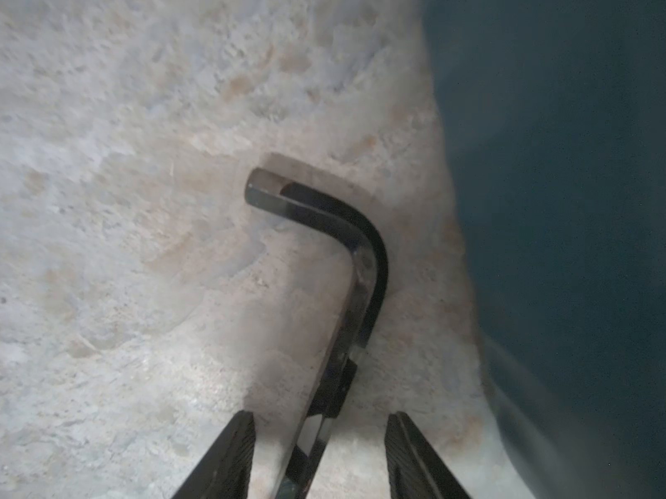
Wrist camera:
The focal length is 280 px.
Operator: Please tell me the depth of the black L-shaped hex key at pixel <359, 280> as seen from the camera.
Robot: 9.0cm
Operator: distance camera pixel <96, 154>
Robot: 8.2cm
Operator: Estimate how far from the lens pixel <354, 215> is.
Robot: 8.6cm
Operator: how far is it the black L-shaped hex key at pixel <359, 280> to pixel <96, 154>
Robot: 8.7cm
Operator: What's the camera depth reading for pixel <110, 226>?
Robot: 8.5cm
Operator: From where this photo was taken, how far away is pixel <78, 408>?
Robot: 9.0cm
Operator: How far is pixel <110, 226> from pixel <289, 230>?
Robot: 5.5cm
